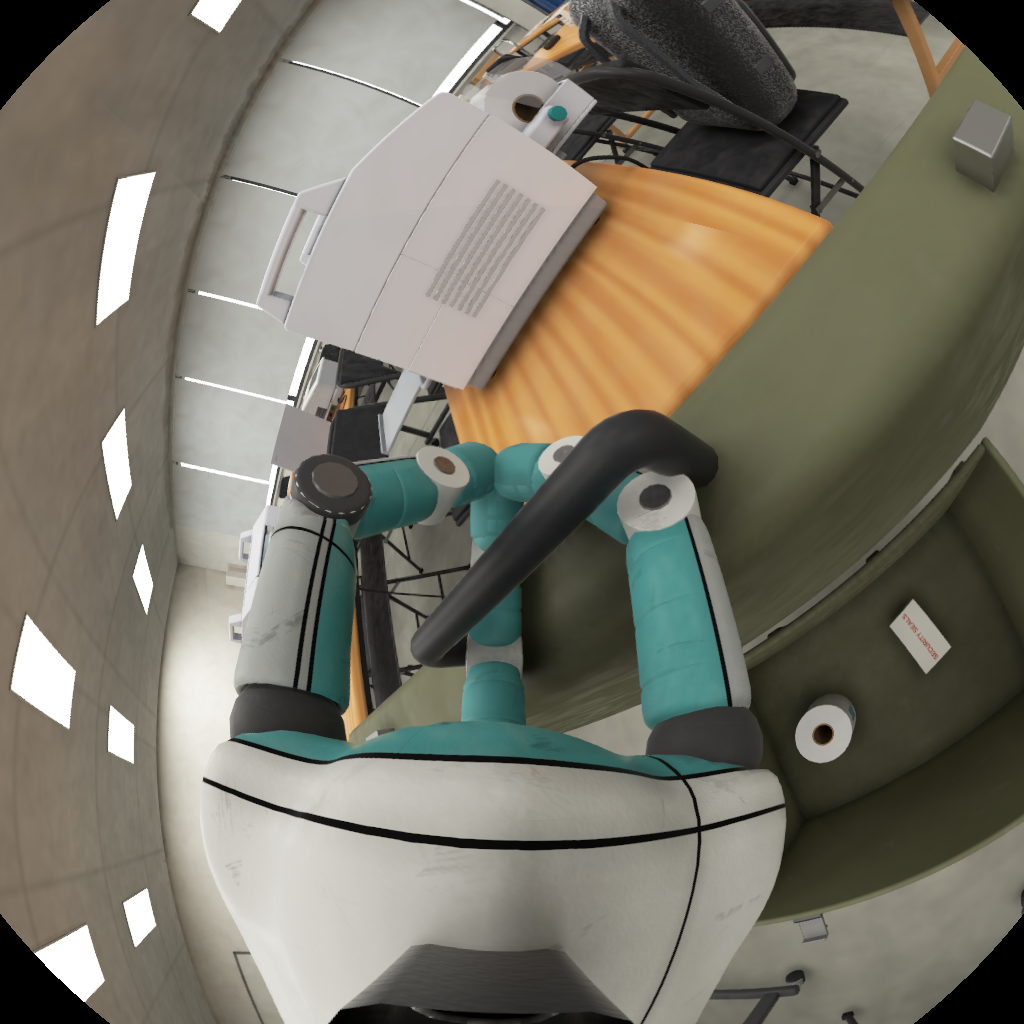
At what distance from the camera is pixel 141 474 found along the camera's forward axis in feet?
11.54

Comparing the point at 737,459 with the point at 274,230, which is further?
the point at 274,230

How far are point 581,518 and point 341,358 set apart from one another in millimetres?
1660

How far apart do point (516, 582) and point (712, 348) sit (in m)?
0.25

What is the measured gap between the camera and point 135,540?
11.751ft

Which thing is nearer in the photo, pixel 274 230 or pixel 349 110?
pixel 349 110

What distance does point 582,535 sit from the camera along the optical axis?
0.385 ft

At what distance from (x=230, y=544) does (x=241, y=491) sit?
1.72 m

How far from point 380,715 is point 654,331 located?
357 mm

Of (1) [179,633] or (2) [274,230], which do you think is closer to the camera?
(2) [274,230]

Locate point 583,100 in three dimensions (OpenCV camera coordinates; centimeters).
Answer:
(9.3, -53.2, 30.0)

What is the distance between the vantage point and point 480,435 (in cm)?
48.9

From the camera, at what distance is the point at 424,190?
0.29 m

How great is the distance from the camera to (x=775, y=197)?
778mm

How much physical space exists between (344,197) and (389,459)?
358 millimetres

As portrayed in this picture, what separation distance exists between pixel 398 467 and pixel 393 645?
1.03 m

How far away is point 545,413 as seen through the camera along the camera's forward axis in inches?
15.27

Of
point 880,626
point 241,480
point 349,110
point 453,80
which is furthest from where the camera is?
point 241,480

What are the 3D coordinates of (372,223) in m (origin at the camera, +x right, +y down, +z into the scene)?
(-0.137, -0.283, 0.295)

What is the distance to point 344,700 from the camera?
53 mm

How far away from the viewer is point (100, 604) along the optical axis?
2.47m

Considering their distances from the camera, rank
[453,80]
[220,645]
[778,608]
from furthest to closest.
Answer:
1. [220,645]
2. [453,80]
3. [778,608]

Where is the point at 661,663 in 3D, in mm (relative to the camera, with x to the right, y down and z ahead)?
(23, 24, 55)
